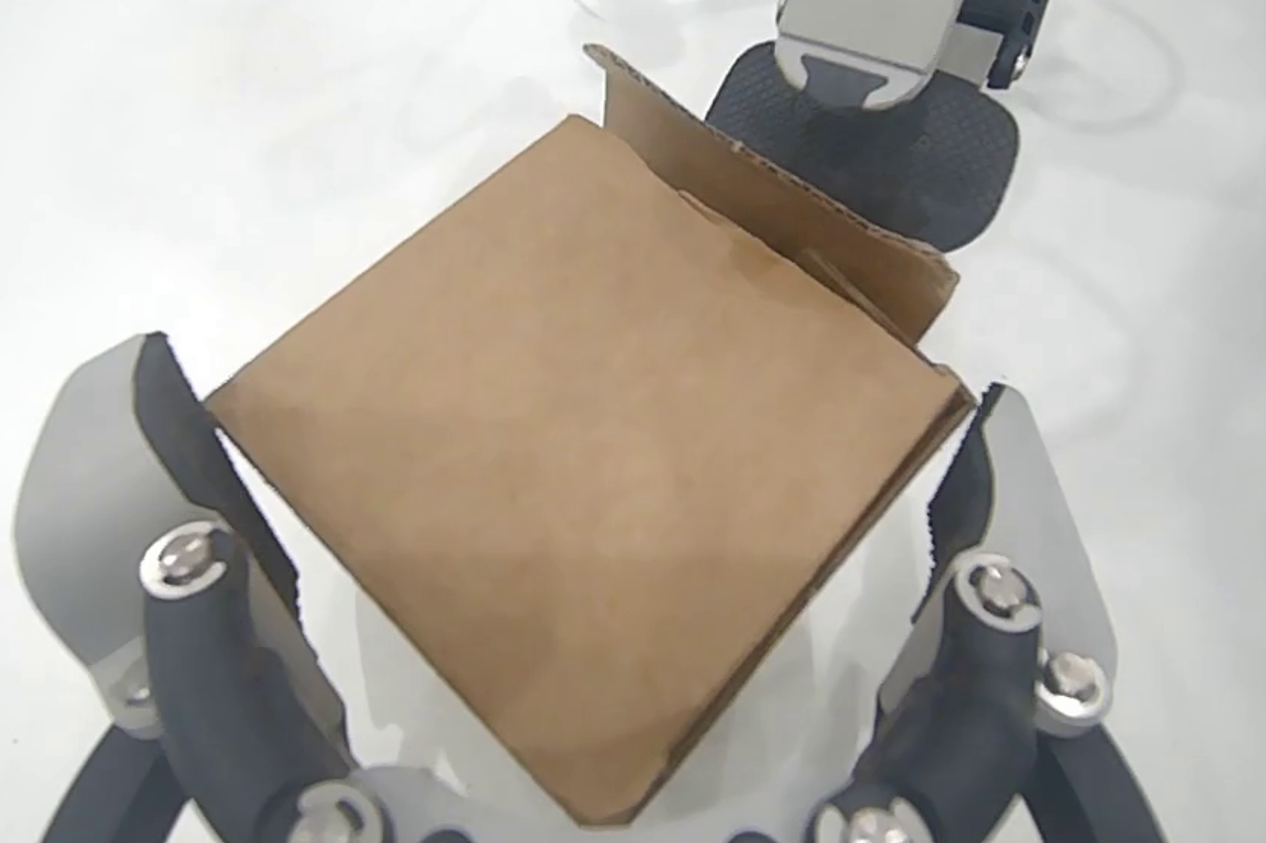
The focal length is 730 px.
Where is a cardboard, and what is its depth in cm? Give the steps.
Position in the image: (602, 418)
Endpoints: (400, 625), (847, 213)
Size in pixels = sqrt((847 - 400)**2 + (625 - 213)**2) = 608 px
Actual size ~ 9.2 cm
Depth = focal length * actual size / size in pixels = 730 * 9.2 / 608 = 11.0 cm
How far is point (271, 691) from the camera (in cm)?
7.1
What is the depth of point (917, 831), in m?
0.058
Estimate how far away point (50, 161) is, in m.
0.238
